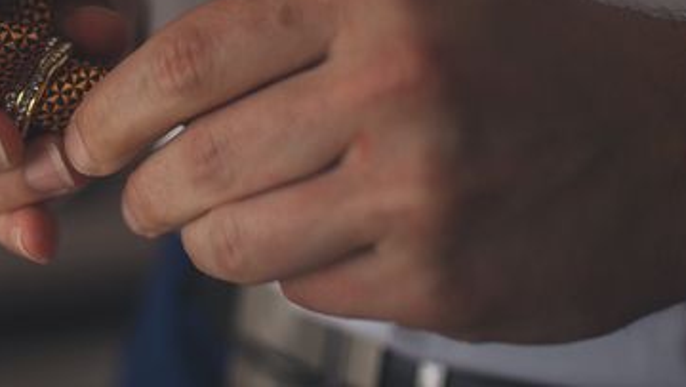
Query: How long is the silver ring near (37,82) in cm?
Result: 2.0 cm.
